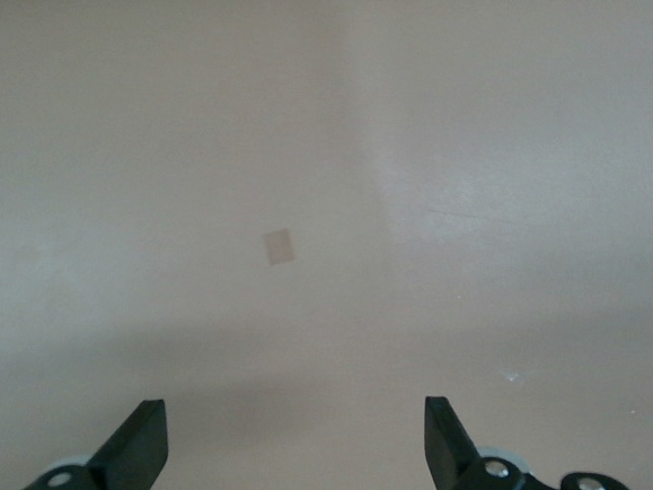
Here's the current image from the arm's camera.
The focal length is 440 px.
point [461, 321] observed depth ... 397 mm
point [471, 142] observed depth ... 401 mm
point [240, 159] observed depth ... 390 mm
